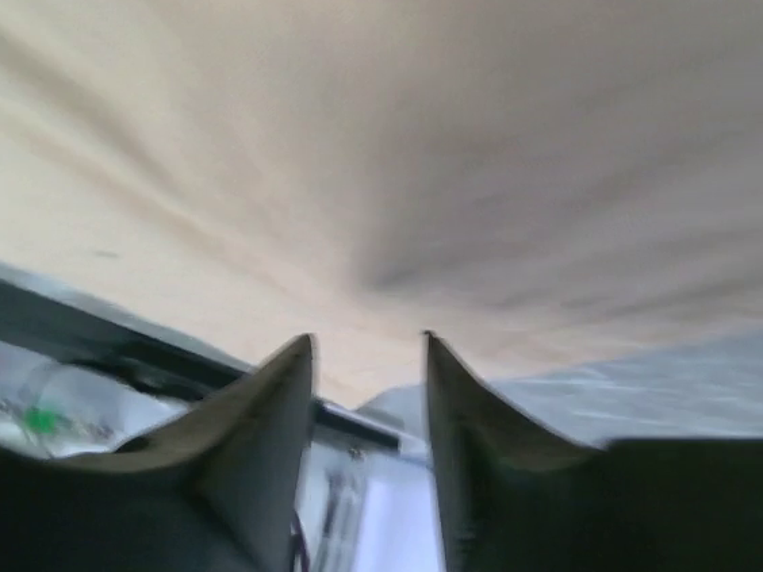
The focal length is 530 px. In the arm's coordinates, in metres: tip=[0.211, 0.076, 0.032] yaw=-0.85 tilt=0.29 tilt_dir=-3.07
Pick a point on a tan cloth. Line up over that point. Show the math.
Tan cloth: pixel (540, 161)
Going straight down, the gripper lands at: (383, 276)
Gap right in the image: about 0.032 m
Gap up in the image: about 0.059 m
Image right, in the arm's axes = (cos(yaw), sin(yaw)) = (cos(-0.85), sin(-0.85)) = (0.660, -0.751)
Image up, in the arm's axes = (-sin(yaw), cos(yaw)) = (0.751, 0.660)
Move = gap right * image right + gap up * image up = 0.032 * (0.660, -0.751) + 0.059 * (0.751, 0.660) = (0.065, 0.015) m
Target = tip + move = (0.211, 0.076) + (0.065, 0.015) = (0.276, 0.091) m
Distance to move = sqrt(0.065^2 + 0.015^2) = 0.067 m
Lined up before moving (within 0.02 m)? 0.067 >= 0.02, so no
